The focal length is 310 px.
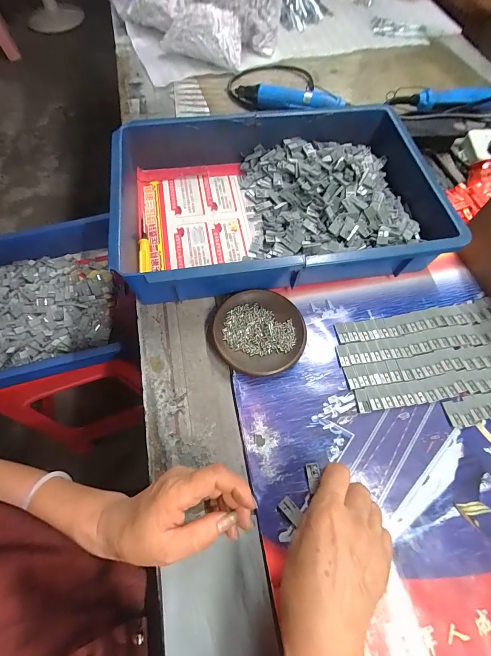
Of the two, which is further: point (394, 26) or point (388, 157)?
point (394, 26)

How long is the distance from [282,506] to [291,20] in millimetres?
1025

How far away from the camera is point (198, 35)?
0.605 metres

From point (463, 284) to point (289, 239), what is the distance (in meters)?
0.253

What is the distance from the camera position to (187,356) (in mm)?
377

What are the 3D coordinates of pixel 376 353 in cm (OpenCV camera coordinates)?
(16.3, 3.2, 38.7)

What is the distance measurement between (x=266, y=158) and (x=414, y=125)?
271 millimetres

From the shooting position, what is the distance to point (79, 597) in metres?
0.251

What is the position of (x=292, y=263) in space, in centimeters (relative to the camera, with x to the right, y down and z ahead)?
(5.4, -7.3, 35.1)

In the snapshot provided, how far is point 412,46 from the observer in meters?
0.741

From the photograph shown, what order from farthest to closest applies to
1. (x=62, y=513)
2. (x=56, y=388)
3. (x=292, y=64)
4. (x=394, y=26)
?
(x=394, y=26), (x=292, y=64), (x=56, y=388), (x=62, y=513)

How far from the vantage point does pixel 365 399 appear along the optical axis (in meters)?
0.361

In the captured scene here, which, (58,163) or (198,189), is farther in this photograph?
(58,163)

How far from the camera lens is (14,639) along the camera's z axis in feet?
0.617

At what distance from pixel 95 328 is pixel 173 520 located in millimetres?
405

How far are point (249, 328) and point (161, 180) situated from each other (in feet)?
0.983

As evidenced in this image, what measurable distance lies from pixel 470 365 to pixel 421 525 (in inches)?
7.76

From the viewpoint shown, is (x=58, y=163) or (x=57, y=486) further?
(x=58, y=163)

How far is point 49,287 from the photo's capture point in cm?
57.7

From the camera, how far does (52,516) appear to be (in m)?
0.275

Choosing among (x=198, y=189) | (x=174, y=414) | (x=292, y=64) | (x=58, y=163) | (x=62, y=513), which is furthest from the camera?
(x=58, y=163)

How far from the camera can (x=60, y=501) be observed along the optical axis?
28.6 centimetres

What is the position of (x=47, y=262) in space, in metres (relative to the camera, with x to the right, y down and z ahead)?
(-0.395, -0.130, 0.618)
